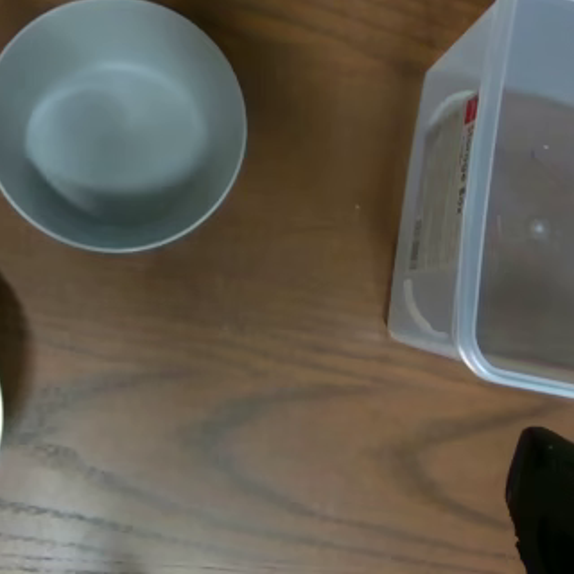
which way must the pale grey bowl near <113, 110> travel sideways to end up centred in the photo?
right
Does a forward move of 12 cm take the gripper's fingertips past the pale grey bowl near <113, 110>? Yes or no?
no
